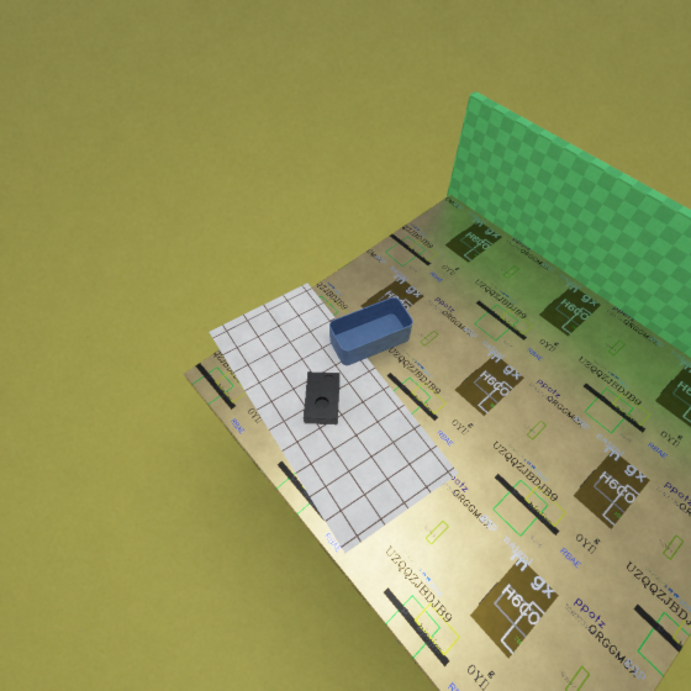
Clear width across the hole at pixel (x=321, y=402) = 2.6 cm
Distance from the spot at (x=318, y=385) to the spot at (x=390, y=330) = 20.8 cm
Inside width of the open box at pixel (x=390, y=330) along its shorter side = 7.6 cm
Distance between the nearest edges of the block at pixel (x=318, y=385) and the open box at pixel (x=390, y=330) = 3.3 cm
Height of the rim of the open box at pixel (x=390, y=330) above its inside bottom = 5.6 cm
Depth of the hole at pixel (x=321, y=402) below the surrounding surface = 1.2 cm
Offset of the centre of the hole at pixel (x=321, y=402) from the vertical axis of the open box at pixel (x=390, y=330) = 18.7 cm
